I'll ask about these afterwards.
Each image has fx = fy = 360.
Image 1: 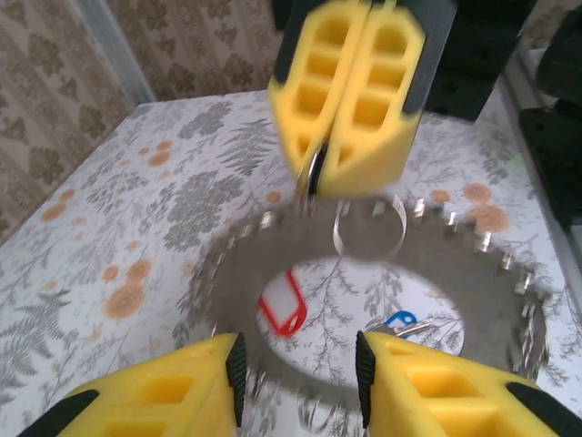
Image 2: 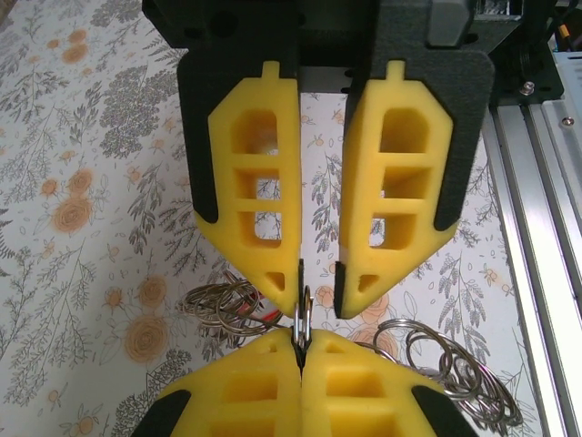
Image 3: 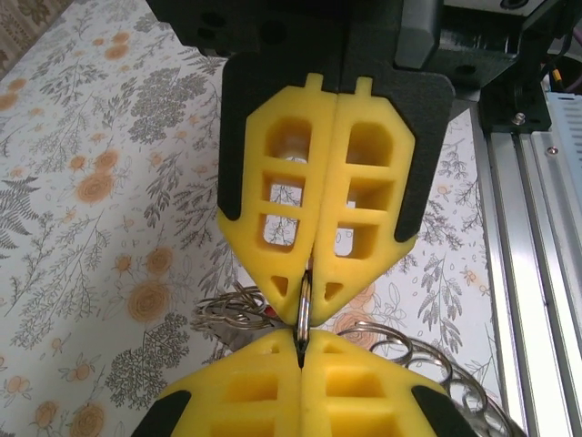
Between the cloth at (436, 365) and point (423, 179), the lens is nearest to point (423, 179).
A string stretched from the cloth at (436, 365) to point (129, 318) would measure 27.3 cm.
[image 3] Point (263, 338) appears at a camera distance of 8.5 cm.
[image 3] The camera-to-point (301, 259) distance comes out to 9.1 cm.
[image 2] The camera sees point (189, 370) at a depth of 29.3 cm.
